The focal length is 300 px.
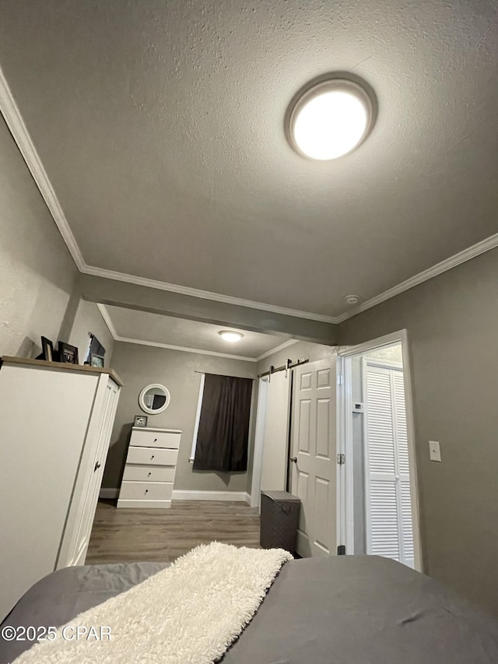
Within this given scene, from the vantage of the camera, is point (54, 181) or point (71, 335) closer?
point (54, 181)

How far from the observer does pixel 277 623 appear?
0.91m

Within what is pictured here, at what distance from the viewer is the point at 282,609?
1.00 m

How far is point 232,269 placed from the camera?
2416 millimetres

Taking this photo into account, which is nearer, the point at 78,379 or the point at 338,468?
the point at 78,379

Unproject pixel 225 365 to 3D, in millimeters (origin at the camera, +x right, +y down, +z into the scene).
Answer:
(-446, 628, 5559)

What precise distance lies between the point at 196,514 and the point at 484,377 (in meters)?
3.91

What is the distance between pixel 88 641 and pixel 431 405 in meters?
2.11

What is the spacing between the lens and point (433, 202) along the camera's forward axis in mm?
1569

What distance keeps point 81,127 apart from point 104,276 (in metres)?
1.49

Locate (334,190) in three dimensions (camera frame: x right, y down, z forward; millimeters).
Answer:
(446, -735, 1537)

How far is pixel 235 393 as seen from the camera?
17.9ft

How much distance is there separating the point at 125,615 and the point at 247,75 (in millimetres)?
1791

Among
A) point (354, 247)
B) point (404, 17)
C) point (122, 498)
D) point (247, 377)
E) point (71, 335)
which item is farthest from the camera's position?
point (247, 377)

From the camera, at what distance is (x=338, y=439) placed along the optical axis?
2.83 m

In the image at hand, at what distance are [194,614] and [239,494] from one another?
4649 millimetres

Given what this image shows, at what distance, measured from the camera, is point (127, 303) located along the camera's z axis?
2695 millimetres

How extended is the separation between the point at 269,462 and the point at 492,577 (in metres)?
2.99

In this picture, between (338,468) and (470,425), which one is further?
(338,468)

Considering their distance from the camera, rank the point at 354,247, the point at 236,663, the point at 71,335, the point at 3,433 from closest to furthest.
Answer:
the point at 236,663
the point at 3,433
the point at 354,247
the point at 71,335

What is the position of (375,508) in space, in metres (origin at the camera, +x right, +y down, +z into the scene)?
(1.23, 1.72, 2.88)

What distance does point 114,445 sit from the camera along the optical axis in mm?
4668

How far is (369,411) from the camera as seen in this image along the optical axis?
10.1 ft
